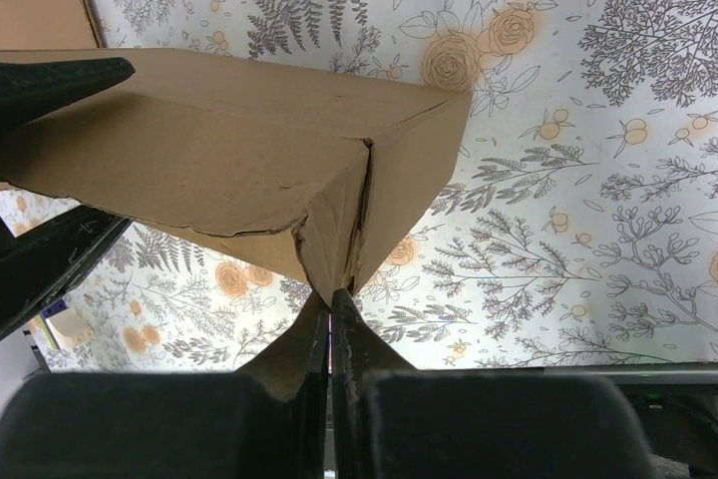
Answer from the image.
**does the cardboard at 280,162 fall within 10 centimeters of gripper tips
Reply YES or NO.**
YES

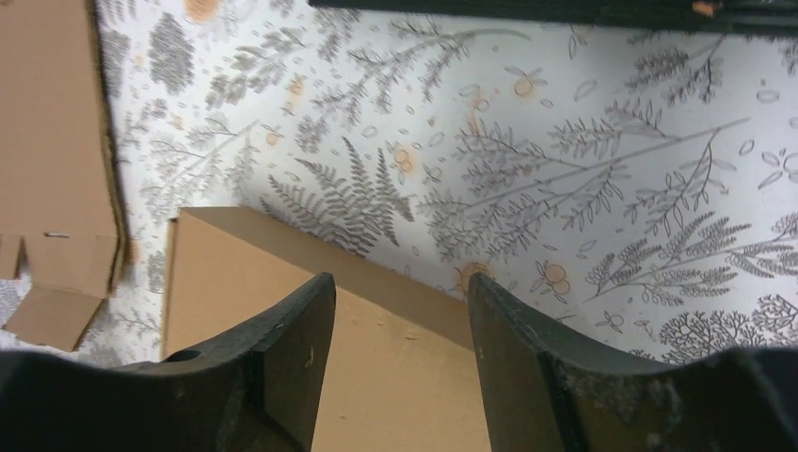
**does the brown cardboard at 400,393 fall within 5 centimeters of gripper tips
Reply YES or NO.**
NO

